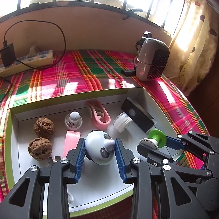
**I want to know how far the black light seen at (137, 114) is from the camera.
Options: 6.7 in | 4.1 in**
6.7 in

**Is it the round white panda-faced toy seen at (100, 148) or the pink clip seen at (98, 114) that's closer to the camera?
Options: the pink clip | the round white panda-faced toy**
the round white panda-faced toy

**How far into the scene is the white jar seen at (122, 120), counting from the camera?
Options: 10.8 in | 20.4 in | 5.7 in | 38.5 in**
5.7 in

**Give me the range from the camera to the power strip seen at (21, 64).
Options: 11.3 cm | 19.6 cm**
19.6 cm

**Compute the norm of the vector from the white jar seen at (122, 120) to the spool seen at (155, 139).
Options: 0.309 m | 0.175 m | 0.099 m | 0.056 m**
0.056 m

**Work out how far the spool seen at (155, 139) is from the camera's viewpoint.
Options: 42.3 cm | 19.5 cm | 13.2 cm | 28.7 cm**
13.2 cm

